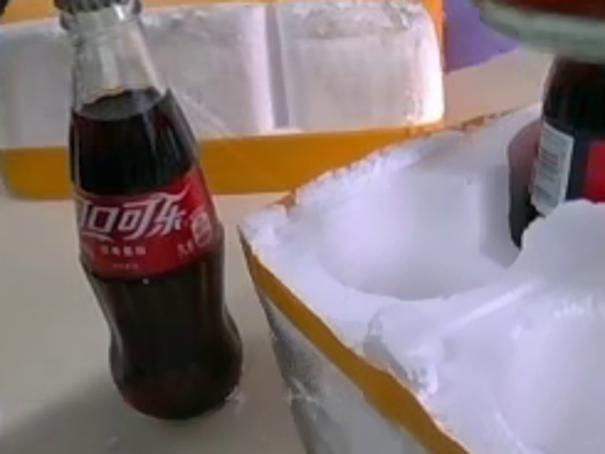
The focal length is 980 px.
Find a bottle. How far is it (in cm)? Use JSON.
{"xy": [144, 203], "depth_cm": 33.4}
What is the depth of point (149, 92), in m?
0.330
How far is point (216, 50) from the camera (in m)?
0.482
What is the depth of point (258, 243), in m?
0.323
